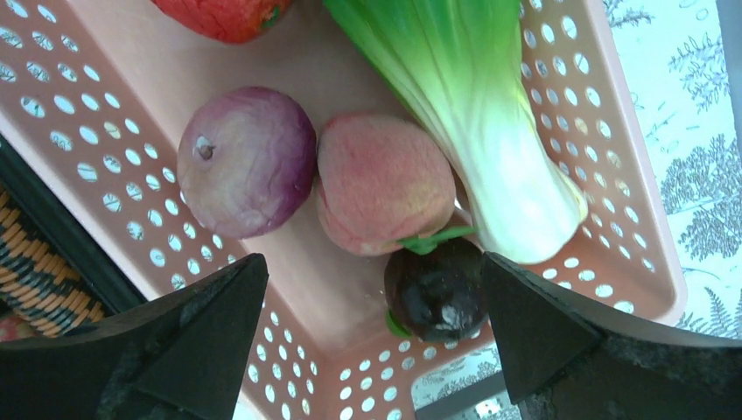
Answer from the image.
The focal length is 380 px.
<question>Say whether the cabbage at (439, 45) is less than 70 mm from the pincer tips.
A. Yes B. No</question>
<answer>B. No</answer>
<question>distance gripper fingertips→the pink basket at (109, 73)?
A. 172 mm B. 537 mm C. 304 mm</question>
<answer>A. 172 mm</answer>
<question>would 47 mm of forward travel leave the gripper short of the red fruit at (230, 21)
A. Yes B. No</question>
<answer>A. Yes</answer>
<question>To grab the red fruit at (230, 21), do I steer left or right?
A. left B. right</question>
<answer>A. left</answer>
